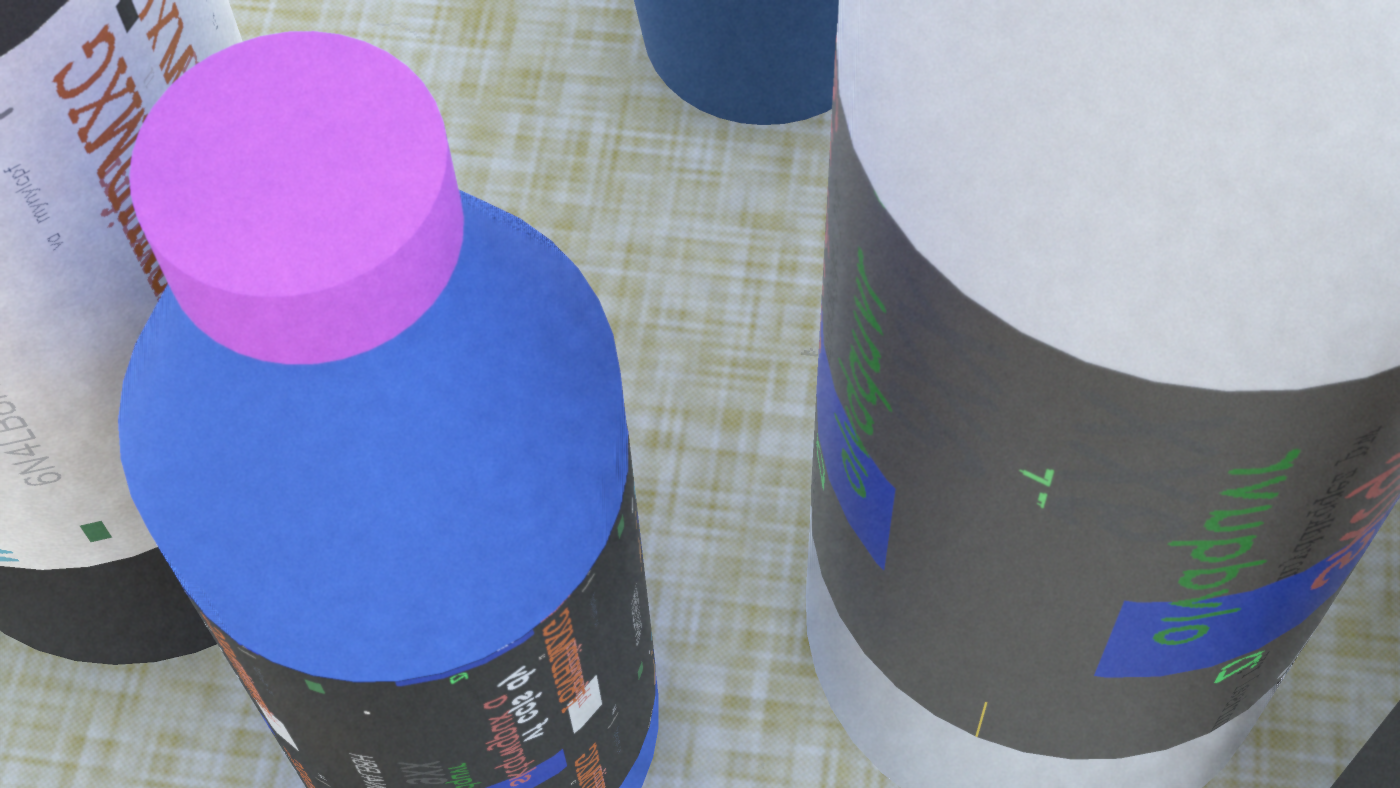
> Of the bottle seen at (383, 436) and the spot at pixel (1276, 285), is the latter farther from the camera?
nope
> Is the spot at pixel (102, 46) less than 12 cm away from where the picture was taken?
nope
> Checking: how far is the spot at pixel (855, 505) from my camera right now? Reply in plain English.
It's 27.2 cm away.
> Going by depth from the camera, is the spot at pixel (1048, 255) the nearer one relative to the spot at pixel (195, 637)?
yep
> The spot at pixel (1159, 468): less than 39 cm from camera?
yep
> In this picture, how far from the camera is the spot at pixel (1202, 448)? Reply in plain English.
I'd say 21.1 cm.
